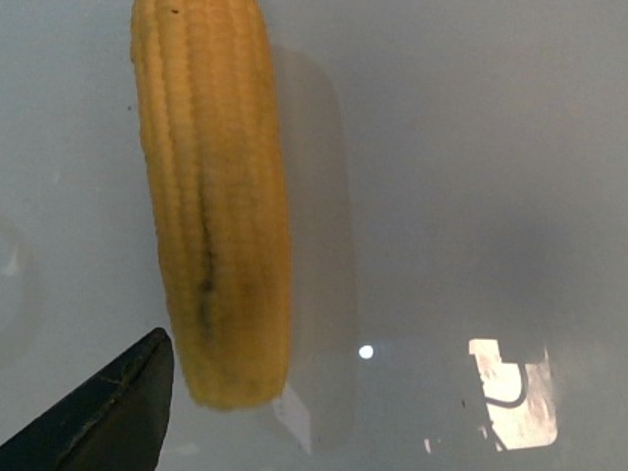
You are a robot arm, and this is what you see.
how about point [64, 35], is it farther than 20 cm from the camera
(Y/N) Y
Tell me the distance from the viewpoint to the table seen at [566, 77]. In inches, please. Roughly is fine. 9 in
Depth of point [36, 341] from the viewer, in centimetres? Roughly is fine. 26 cm
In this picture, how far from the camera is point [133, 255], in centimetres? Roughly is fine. 26 cm
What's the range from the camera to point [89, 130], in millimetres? 260 mm
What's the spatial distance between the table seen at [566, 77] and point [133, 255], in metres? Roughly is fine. 0.19 m
